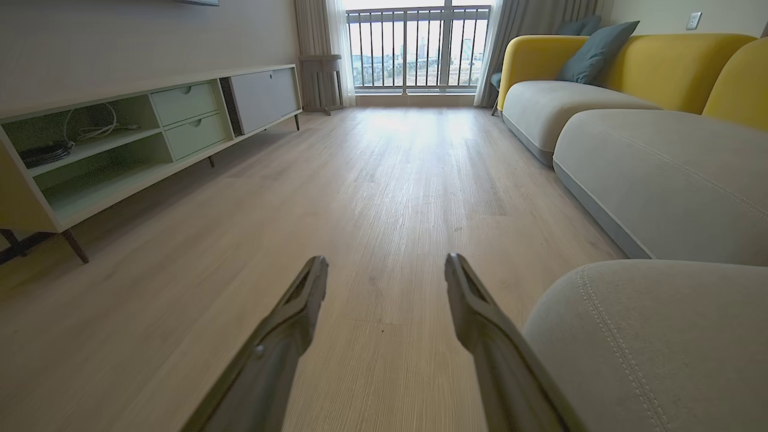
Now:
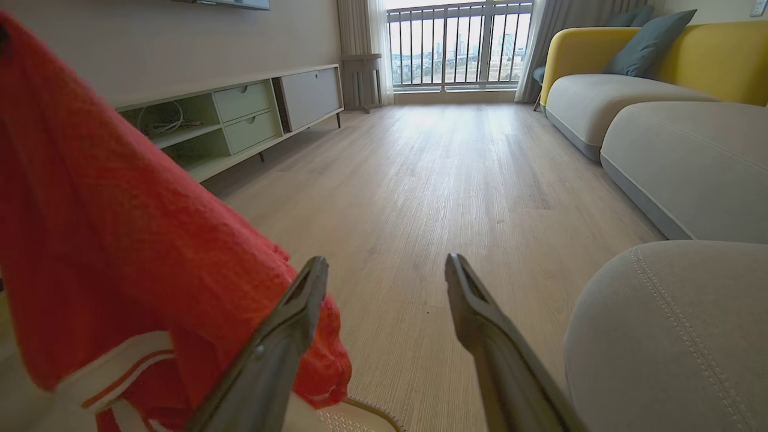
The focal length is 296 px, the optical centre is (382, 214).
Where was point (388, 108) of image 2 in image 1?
[350, 110]
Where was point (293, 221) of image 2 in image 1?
[243, 233]
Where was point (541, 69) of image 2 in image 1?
[498, 75]
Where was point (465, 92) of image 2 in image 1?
[426, 96]
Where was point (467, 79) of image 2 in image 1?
[427, 82]
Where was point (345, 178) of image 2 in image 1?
[301, 185]
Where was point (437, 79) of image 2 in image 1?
[398, 82]
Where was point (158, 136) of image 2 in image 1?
[89, 141]
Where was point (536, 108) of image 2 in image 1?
[494, 112]
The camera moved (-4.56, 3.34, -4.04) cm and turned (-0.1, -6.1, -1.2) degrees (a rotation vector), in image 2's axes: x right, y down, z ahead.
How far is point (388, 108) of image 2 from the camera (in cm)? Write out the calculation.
Same point in image 1: (350, 110)
Lens distortion: small
With the camera's turn undone = (350, 110) rotated by (0.1, 6.1, 1.2) degrees = (384, 110)
Shift in x = 384 − 388 = -4 px, too small to triangulate
Depth ≈ 336.0 cm
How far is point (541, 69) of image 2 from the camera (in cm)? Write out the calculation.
Same point in image 1: (498, 75)
Lens distortion: small
With the camera's turn undone = (498, 75) rotated by (0.1, 6.1, 1.2) degrees = (539, 70)
Shift in x = 539 − 541 = -2 px, too small to triangulate
Depth ≈ 281.9 cm
